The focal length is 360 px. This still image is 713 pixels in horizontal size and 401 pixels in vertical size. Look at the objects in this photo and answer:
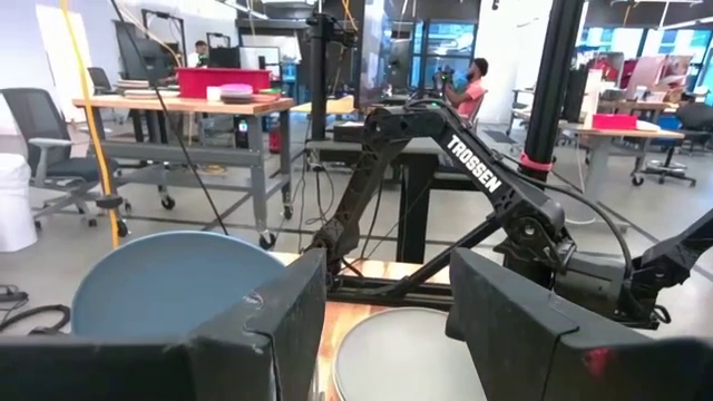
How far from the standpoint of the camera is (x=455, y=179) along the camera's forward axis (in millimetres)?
1176

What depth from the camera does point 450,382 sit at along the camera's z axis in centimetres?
54.8

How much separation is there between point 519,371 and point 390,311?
648 millimetres

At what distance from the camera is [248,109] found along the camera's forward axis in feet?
7.15

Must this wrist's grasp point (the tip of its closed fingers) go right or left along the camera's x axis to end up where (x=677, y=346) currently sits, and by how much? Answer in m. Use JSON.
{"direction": "right", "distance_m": 0.025}

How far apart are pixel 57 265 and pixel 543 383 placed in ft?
10.03

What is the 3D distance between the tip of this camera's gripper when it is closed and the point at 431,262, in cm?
61.0

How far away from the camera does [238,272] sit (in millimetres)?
380

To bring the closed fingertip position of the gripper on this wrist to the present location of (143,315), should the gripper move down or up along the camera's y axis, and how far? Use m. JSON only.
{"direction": "down", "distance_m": 0.100}

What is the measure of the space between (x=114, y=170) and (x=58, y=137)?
56.2 cm

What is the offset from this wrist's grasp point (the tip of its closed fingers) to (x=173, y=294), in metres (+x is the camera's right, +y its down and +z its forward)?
(-0.208, 0.077, 0.271)

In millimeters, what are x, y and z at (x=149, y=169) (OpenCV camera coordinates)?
(-1741, -286, 2982)

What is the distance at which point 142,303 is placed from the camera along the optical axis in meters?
0.38

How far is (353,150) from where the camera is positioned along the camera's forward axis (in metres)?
1.16

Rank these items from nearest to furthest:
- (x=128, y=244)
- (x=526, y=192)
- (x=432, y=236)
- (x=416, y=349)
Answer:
(x=128, y=244) < (x=526, y=192) < (x=416, y=349) < (x=432, y=236)

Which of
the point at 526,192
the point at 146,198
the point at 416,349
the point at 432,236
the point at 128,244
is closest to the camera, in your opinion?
the point at 128,244

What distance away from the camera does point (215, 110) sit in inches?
86.78

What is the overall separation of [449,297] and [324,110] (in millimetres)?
775

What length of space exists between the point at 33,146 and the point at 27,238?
0.69 metres

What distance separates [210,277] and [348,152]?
32.85 inches

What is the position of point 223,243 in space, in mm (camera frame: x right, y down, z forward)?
(-139, 40, 369)

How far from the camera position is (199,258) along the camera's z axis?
1.223 ft

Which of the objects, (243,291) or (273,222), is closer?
(243,291)

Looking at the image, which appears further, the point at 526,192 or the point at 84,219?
the point at 84,219

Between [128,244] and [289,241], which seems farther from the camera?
[289,241]

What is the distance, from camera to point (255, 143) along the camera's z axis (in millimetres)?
2415

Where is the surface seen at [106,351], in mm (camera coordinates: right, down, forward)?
(-25, 15, 36)
